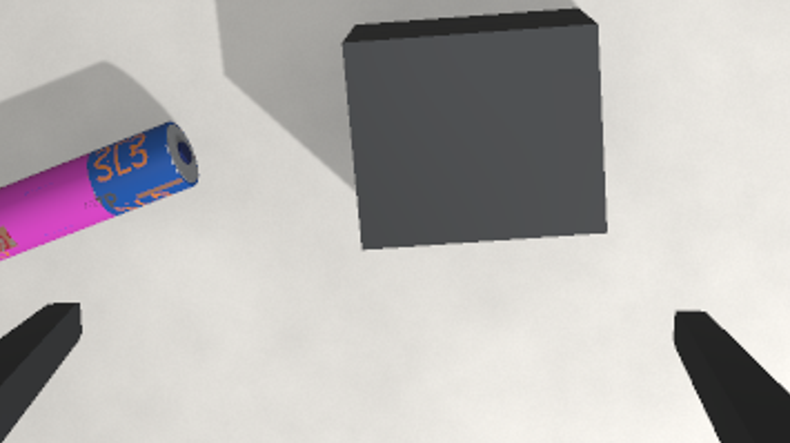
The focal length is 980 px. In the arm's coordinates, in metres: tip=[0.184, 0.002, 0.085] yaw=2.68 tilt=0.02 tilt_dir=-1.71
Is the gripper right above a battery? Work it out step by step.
Battery: at (76, 194)
Spot straight below the gripper: (403, 161)
Gap right in the picture ≈ -0.097 m
Gap up in the picture ≈ -0.017 m
Picture right, in the arm's axes = (cos(yaw), sin(yaw)) = (cos(2.68), sin(2.68)) = (-0.895, 0.445)
Picture up, in the arm's axes = (-sin(yaw), cos(yaw)) = (-0.445, -0.895)
Move = gap right × picture right + gap up × picture up = -0.097 × (-0.895, 0.445) + (-0.017) × (-0.445, -0.895) = (0.094, -0.028) m
Goal = tip + move = (0.184, 0.002) + (0.094, -0.028) = (0.278, -0.026) m
Length of the move = √(0.094² + (-0.028)²) = 0.098 m
Lined up (within 0.02 m)? 0.098 ≥ 0.02, so no
